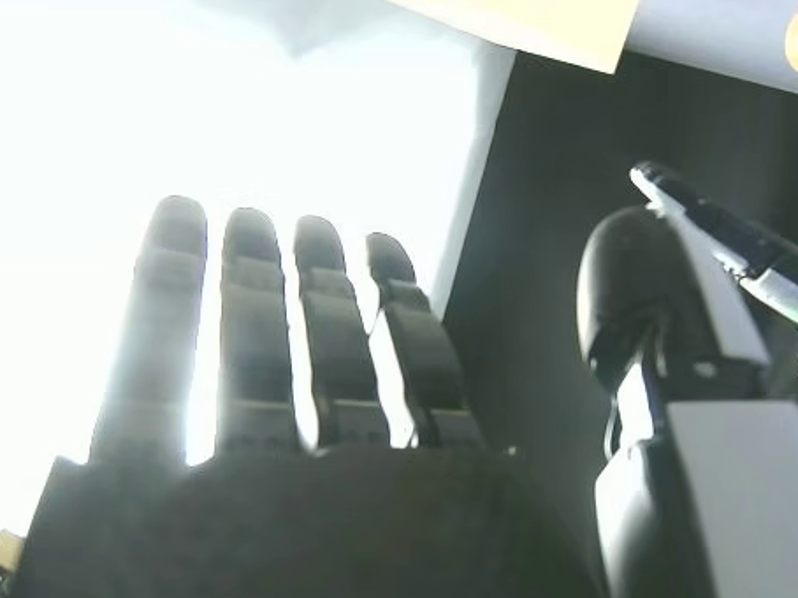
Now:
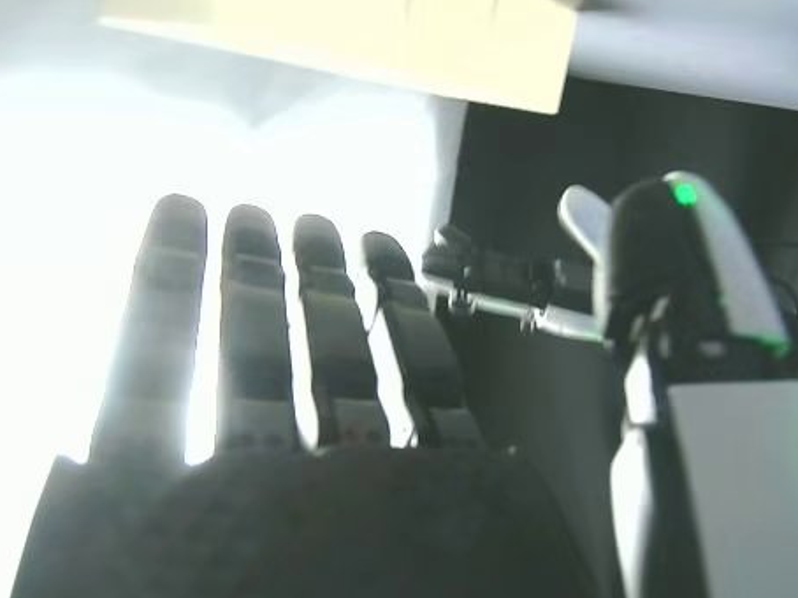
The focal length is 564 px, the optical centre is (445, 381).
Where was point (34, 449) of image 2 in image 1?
[43, 361]
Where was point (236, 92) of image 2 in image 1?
[282, 17]
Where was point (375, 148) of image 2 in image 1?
[415, 96]
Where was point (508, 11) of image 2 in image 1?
out of view
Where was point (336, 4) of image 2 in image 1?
out of view
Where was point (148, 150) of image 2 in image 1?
[187, 67]
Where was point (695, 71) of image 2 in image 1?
[756, 50]
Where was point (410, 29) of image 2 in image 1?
out of view
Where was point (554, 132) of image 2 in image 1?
[599, 102]
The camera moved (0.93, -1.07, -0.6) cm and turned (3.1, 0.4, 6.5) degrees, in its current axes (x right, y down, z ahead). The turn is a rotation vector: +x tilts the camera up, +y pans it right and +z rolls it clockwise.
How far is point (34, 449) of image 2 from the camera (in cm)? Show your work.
Same point in image 1: (43, 361)
Lens distortion: too large to triangulate
Estimated depth: about 43.9 cm
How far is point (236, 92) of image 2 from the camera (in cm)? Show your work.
Same point in image 1: (282, 17)
Lens distortion: too large to triangulate
Estimated depth: about 46.1 cm
